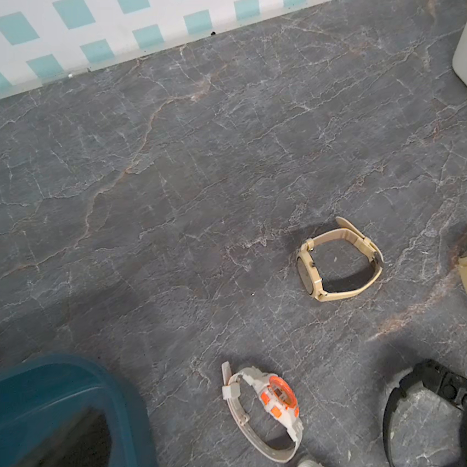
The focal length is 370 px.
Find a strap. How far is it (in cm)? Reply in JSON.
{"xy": [252, 376], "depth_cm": 26.0}
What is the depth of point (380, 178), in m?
0.336
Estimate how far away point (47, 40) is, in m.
0.397
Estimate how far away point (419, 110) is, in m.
0.362
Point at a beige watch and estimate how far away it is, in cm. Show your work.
Position in the image: (347, 232)
Edge pixels: (305, 288), (369, 239)
Apparent size = √((369 - 305)² + (288 - 239)²) = 81 px
Real size ≈ 6.7 cm
Distance = focal length × real size / apparent size = 370 × 6.7 / 81 = 30.6 cm
